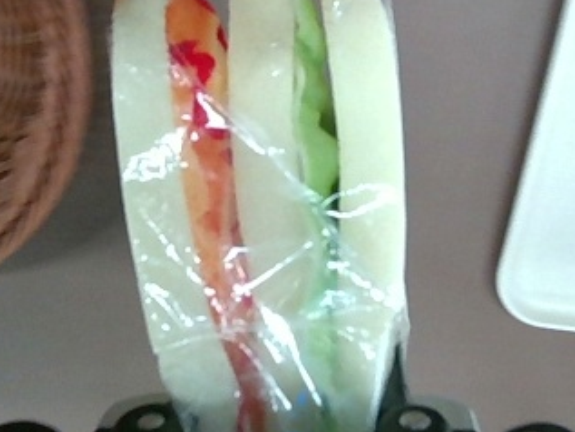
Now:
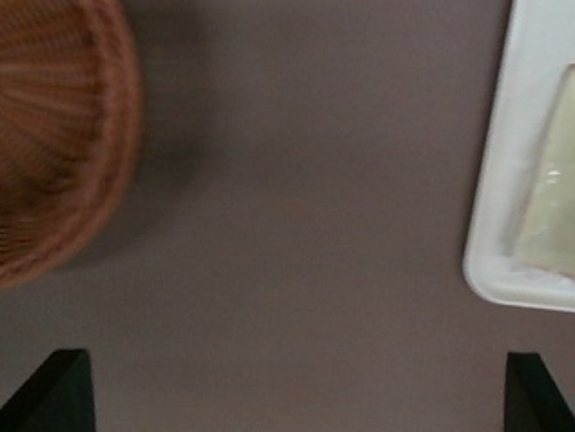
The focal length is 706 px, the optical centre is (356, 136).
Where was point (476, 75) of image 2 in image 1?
[522, 43]
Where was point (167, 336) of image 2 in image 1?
[128, 356]
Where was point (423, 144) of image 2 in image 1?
[451, 129]
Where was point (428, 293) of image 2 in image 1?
[449, 310]
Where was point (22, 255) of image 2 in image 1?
out of view
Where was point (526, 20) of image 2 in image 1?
out of view
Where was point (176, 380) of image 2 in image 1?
hidden
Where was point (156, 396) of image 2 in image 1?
hidden
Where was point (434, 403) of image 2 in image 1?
out of view
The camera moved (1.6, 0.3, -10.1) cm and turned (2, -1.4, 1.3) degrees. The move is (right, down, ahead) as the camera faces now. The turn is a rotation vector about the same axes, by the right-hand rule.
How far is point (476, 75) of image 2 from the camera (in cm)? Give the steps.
Match in image 1: (522, 43)
Lens distortion: small
With the camera's turn undone = (522, 43) rotated by (-2, 1.4, -1.3) degrees = (538, 64)
Shift in x = 538 − 476 = 62 px
Pixels from centre = 538 − 356 = 182 px
Depth = (focal length × move right − pixels from centre × move ahead) ÷ shift = (706 × 1.6 − 182 × (-10.1)) ÷ 62 = (1129.6 − (-1838.2)) ÷ 62 = 2967.8 ÷ 62 = 47.9 cm
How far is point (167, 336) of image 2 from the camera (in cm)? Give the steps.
Match in image 1: (128, 356)
Lens distortion: small
With the camera's turn undone = (128, 356) rotated by (-2, 1.4, -1.3) degrees = (150, 387)
Shift in y = 387 − 336 = 51 px
Pixels from centre = 387 − 136 = 251 px
Depth = (focal length × move down − pixels from centre × move ahead) ÷ shift = (706 × 0.3 − 251 × (-10.1)) ÷ 51 = (211.8 − (-2535.1)) ÷ 51 = 2746.9 ÷ 51 = 53.9 cm
